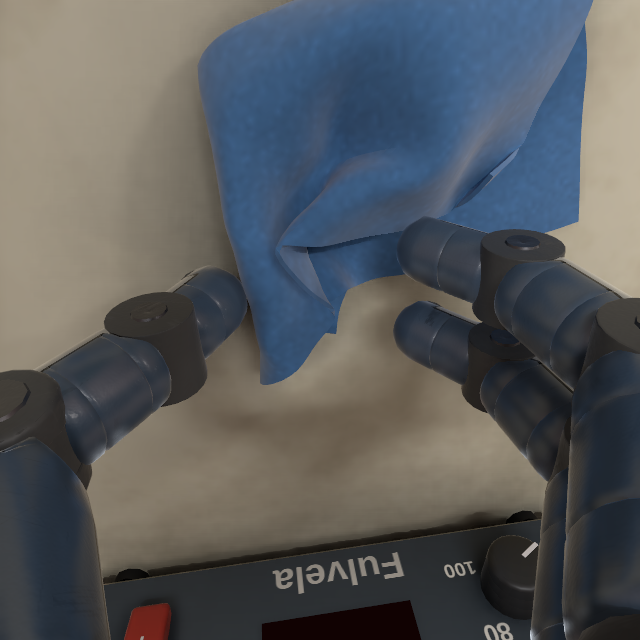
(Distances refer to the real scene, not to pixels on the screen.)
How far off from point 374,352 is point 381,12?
0.099 meters

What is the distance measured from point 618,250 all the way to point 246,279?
0.120 meters

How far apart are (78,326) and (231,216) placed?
6.7cm

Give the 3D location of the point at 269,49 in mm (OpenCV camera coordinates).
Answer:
(-10, -56, 104)

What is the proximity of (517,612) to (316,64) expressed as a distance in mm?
186

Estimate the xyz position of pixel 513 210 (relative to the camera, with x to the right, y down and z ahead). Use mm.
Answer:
(56, -32, 146)

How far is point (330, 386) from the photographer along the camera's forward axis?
172mm

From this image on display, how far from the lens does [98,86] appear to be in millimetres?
118

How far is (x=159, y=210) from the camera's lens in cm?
13.4

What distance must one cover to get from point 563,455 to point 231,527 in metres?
0.152

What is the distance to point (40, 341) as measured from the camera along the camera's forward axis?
5.88 inches

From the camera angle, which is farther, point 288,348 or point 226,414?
point 226,414

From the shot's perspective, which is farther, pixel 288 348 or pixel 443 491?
pixel 443 491

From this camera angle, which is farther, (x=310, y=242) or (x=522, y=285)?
(x=310, y=242)

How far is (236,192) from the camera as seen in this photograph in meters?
0.112

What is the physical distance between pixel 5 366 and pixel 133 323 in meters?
0.078

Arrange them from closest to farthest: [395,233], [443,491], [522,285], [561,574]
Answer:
[561,574] → [522,285] → [395,233] → [443,491]

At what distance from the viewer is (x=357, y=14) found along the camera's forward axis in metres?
0.101

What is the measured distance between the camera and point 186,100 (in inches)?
4.79

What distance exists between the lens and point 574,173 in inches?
5.60

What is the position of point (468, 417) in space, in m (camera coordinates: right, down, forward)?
(0.056, 0.037, 0.188)

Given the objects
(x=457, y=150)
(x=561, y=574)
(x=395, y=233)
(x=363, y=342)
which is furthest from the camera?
(x=363, y=342)

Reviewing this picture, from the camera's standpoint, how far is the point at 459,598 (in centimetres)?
18.6
